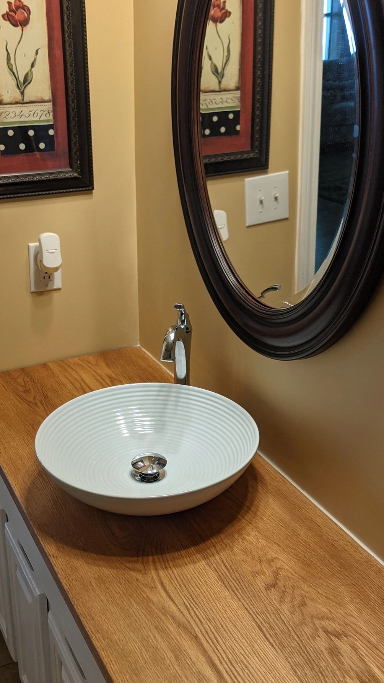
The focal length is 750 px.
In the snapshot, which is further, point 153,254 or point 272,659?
point 153,254

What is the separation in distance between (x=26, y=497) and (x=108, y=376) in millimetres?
528

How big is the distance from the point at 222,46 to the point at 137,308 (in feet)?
2.64

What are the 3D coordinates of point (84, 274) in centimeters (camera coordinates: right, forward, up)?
(-27, 191, 17)

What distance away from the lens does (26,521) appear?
4.35 feet

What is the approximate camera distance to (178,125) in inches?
62.0

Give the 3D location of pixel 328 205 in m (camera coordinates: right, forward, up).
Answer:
(0.21, 1.14, 0.21)

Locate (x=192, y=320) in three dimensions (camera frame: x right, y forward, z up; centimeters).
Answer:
(0, 171, 5)

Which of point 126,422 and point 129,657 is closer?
point 129,657

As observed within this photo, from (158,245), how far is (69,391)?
0.41 meters

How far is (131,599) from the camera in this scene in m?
1.13

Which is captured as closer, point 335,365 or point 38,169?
point 335,365

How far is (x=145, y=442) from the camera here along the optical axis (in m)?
1.49

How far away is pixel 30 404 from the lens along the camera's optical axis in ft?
5.65

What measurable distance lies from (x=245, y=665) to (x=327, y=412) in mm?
443

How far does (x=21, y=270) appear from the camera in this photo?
1830 mm

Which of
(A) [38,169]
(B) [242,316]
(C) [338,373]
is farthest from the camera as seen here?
(A) [38,169]

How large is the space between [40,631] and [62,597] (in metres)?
0.30

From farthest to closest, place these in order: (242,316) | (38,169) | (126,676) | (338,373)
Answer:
1. (38,169)
2. (242,316)
3. (338,373)
4. (126,676)

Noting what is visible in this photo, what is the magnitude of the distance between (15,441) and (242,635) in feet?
2.32

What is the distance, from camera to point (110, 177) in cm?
186

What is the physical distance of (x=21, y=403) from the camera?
173cm

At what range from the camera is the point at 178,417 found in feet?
4.99
